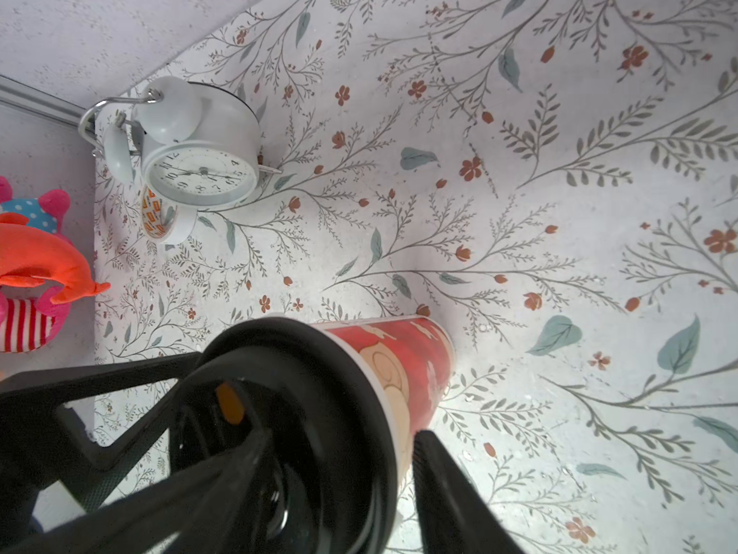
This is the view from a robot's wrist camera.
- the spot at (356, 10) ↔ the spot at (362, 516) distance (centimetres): 36
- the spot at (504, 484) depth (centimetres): 24
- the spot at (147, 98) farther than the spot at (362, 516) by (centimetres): 13
